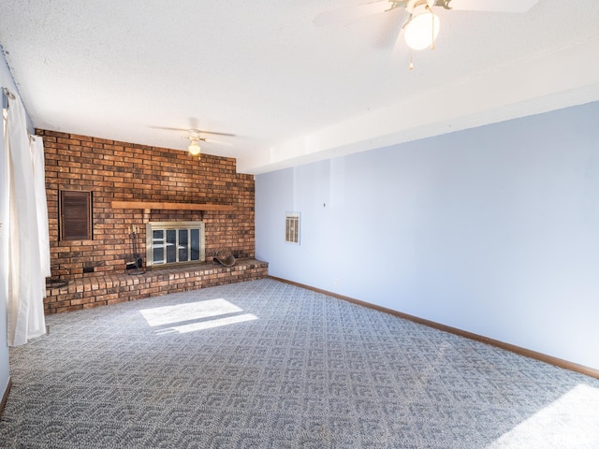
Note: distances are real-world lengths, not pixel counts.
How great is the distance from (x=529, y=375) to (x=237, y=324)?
2813 mm

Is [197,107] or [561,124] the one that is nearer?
[561,124]

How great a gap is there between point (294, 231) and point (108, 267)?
3035mm

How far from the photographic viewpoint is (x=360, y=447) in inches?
63.9

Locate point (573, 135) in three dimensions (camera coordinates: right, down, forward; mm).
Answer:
(2306, -753, 2455)

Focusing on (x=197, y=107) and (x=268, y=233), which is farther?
(x=268, y=233)

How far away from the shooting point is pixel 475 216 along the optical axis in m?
3.04

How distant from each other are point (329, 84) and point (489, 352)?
291 centimetres

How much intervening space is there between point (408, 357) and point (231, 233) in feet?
13.7

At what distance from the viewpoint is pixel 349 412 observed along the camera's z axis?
1909 mm

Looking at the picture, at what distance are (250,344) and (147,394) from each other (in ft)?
3.33

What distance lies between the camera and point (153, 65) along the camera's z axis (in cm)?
229

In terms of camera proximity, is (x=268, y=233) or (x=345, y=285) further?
(x=268, y=233)

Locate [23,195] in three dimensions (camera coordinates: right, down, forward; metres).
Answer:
(-2.09, -0.22, 2.21)

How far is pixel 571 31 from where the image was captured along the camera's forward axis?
188 cm

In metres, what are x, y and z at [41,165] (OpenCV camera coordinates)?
(-3.05, -0.70, 3.45)

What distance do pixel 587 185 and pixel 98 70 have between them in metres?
4.11

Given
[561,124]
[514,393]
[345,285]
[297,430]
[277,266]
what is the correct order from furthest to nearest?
1. [277,266]
2. [345,285]
3. [561,124]
4. [514,393]
5. [297,430]

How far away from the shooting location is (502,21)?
1766 mm

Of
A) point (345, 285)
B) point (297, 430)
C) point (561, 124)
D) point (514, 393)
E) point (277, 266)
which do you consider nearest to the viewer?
point (297, 430)

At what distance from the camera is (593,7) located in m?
1.66

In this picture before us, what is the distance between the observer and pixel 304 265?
16.8 ft

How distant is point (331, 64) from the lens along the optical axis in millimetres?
2260
